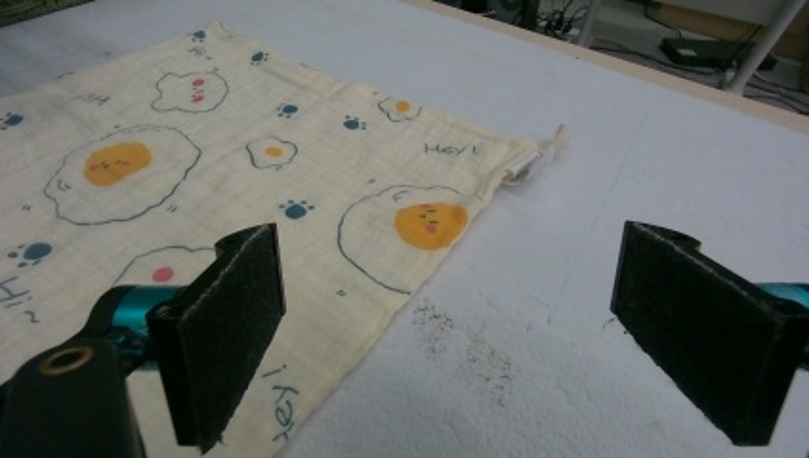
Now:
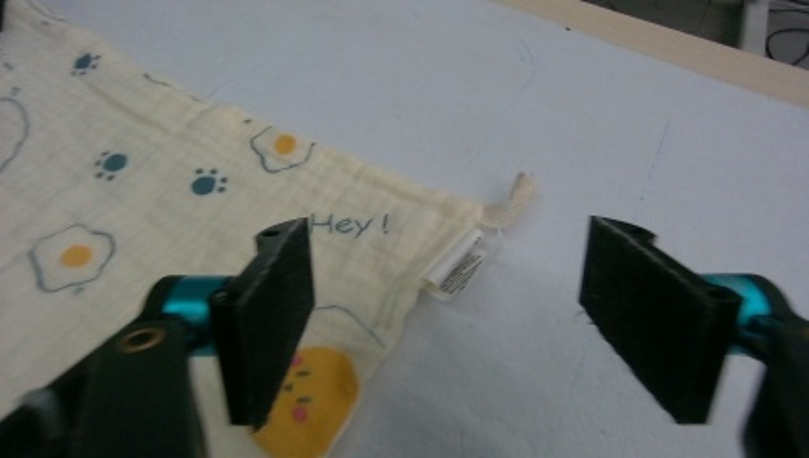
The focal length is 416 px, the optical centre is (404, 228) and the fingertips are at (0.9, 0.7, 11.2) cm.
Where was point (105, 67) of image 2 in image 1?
[273, 59]
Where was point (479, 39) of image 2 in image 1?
[519, 59]
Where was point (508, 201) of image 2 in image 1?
[553, 140]
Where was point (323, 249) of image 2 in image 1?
[435, 160]
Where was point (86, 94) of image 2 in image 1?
[263, 74]
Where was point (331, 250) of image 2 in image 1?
[441, 161]
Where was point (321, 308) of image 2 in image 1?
[439, 188]
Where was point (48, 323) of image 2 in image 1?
[263, 181]
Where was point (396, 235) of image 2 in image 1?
[482, 155]
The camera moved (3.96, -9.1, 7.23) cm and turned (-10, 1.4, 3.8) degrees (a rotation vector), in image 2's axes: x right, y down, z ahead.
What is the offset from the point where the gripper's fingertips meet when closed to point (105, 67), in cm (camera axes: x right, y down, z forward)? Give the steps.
Match in image 1: (273, 59)
Lens distortion: small
With the camera's turn undone = (273, 59) rotated by (10, -1.4, -3.8) degrees = (234, -24)
Disparity in x = 234 - 105 = 129 px
Pixels from centre = 234 - 404 = -170 px
Depth = (focal length * move right - pixels from centre * move ahead) / disparity = (416 * 3.96 - (-170) * 7.23) / 129 = (1647.36 - (-1229.1)) / 129 = 2876.46 / 129 = 22.3 cm
Right of the camera ~ -16.2 cm
Down from the camera ~ -8.7 cm
From the fingertips = (right, down, depth) - fingertips = (-16.2, -8.7, 22.3) - (0.9, 0.7, 11.2) = (-17.1, -9.4, 11.1) cm
Between the fingers? no
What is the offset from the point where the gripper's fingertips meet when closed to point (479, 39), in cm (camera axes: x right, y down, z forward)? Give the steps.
Match in image 1: (519, 59)
Lens distortion: small
With the camera's turn undone = (519, 59) rotated by (10, -1.4, -3.8) degrees = (504, -39)
Disparity in y = -39 - 39 = -78 px
Pixels from centre = -39 - 228 = -267 px
Depth = (focal length * move down - pixels from centre * move ahead) / disparity = (416 * (-9.1) - (-267) * 7.23) / (-78) = (-3785.6 - (-1930.41)) / (-78) = -1855.19 / (-78) = 23.8 cm
Right of the camera = (x - centre x) * depth / focal length = (479 - 404) * 23.8 / 416 = 4.3 cm
Down from the camera = (y - centre y) * depth / focal length = (39 - 228) * 23.8 / 416 = -10.8 cm
From the fingertips = (right, down, depth) - fingertips = (4.3, -10.8, 23.8) - (0.9, 0.7, 11.2) = (3.4, -11.5, 12.6) cm
Between the fingers? no
